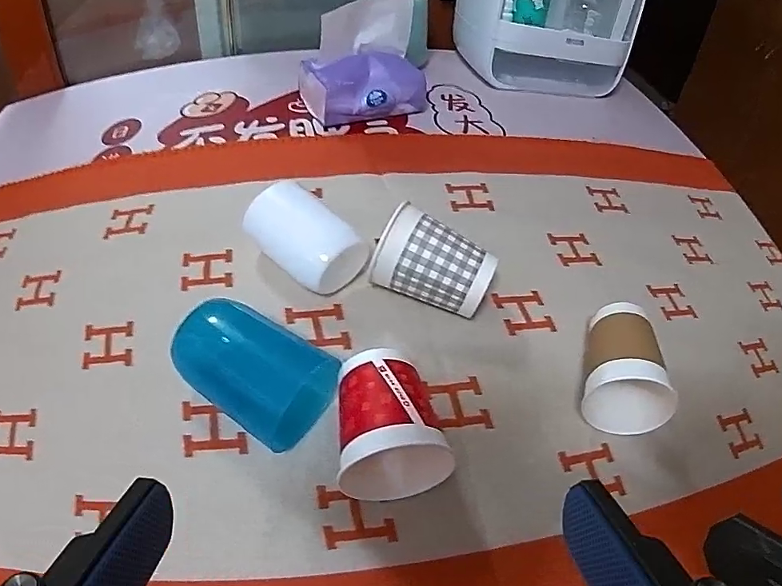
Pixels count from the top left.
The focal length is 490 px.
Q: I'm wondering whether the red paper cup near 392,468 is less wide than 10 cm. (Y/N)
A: Y
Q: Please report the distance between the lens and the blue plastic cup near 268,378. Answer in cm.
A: around 28.4 cm
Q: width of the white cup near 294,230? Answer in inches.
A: around 2.3 in
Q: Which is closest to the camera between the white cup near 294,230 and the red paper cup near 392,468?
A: the red paper cup
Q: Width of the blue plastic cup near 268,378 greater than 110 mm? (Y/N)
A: N
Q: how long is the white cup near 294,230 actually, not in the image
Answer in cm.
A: around 10.1 cm
